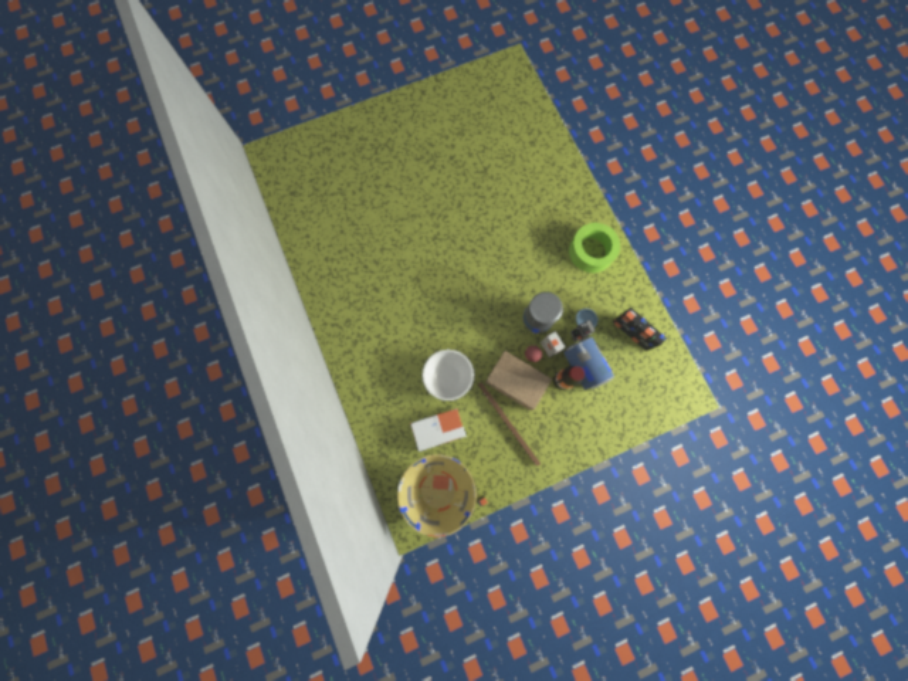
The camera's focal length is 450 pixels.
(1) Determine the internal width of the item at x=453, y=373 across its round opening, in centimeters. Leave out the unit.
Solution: 11
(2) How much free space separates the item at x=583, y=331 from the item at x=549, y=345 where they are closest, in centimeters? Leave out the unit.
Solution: 5
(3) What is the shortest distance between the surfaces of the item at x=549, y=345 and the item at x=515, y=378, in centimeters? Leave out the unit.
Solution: 5
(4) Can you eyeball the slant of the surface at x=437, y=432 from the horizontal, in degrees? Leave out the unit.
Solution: 0
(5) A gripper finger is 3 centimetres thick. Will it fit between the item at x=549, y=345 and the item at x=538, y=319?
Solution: no
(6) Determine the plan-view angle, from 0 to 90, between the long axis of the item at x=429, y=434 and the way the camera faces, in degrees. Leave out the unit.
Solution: 70
